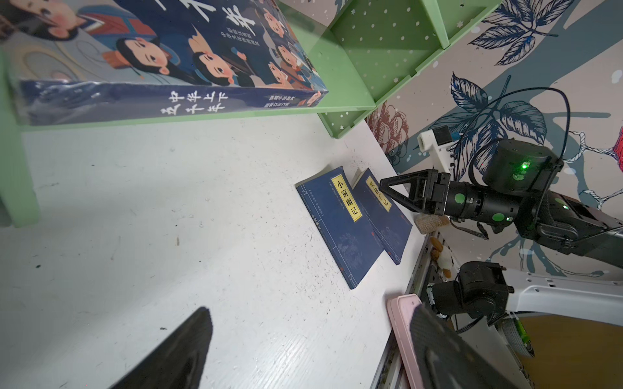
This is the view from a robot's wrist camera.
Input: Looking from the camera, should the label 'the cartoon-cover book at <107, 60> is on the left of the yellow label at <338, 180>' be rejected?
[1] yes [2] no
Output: [2]
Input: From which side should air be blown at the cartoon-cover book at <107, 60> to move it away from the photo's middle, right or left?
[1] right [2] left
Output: [1]
